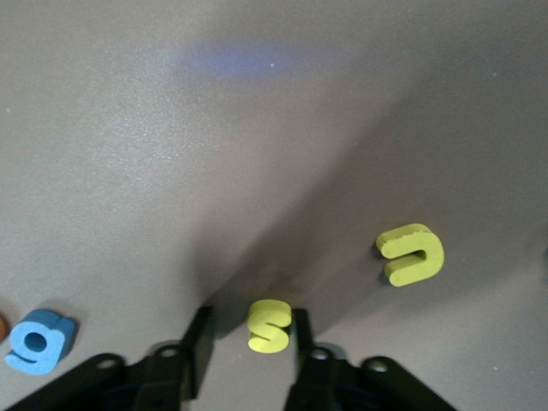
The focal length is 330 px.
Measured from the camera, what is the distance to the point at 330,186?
134 mm

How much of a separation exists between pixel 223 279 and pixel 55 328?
82 mm

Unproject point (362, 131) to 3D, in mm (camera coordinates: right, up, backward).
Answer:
(33, 29, -127)

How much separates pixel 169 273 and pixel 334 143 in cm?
9.2

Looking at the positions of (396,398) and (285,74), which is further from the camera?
(285,74)

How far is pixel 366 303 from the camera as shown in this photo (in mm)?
153

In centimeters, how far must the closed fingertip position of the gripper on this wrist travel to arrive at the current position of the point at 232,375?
3.0

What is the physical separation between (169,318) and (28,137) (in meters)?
0.10

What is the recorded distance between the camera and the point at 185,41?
11.7cm

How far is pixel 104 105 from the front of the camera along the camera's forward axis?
0.12m

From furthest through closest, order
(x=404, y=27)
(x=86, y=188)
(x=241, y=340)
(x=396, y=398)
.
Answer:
1. (x=241, y=340)
2. (x=86, y=188)
3. (x=404, y=27)
4. (x=396, y=398)

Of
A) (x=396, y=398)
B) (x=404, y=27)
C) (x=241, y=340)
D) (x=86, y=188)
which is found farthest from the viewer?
(x=241, y=340)

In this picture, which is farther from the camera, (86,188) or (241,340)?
(241,340)

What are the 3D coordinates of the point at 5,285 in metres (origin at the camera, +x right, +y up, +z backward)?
(-0.125, -0.036, -0.152)

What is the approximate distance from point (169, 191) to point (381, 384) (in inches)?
4.06

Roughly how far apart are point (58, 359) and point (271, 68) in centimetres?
16.5

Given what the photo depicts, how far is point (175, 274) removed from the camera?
149 mm

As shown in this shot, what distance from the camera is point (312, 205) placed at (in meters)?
0.14

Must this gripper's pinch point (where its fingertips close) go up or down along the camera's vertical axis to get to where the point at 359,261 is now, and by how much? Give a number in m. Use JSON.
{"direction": "up", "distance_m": 0.036}

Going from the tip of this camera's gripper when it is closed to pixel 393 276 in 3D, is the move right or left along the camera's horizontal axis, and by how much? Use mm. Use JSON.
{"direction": "right", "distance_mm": 60}

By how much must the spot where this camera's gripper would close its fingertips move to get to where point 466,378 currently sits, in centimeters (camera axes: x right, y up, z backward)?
(10.8, -2.8, -0.4)

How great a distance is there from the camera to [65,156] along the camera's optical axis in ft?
0.43

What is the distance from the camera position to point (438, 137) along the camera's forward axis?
127 mm

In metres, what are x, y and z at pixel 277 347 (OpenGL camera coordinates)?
(0.001, -0.065, -0.153)

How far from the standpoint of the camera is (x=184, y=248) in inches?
5.70

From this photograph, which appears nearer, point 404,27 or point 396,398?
point 396,398

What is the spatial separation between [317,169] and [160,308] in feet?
0.32
